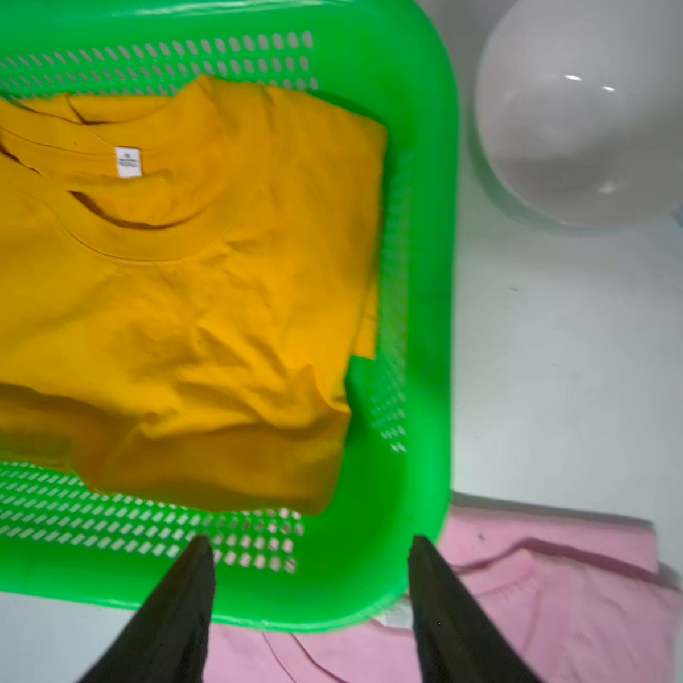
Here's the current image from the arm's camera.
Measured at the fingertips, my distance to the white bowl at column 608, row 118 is 27.6 cm.
